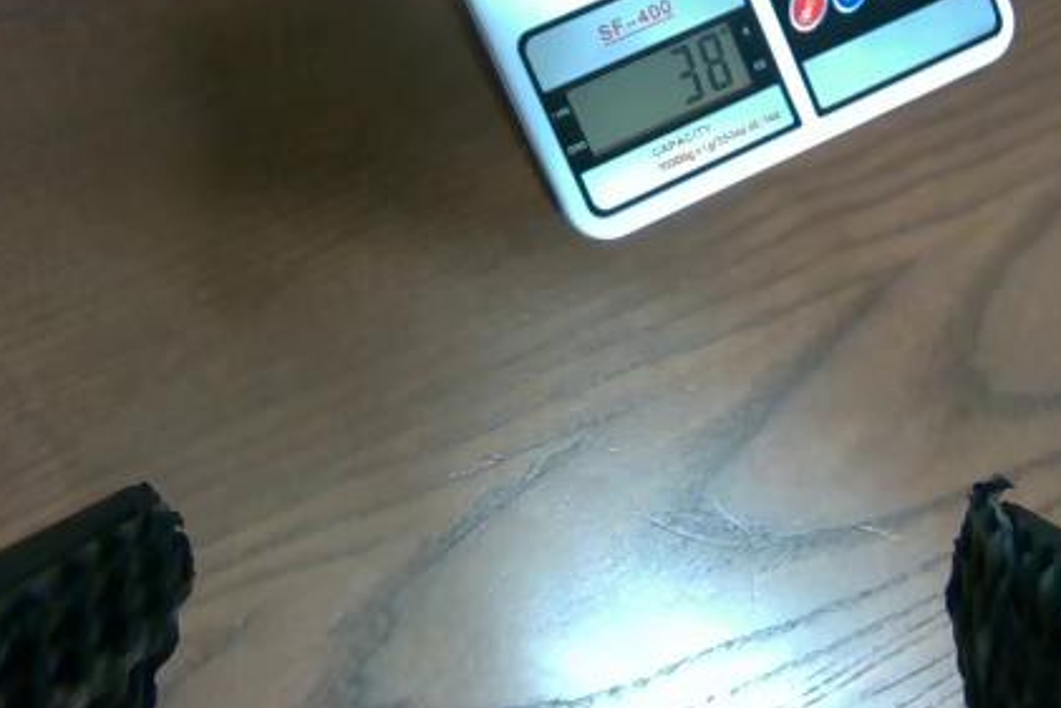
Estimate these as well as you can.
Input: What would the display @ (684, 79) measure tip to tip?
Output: About 51 mm, I think.
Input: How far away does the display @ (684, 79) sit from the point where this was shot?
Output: Close to 232 mm.
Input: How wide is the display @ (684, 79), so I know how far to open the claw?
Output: Around 19 mm across.
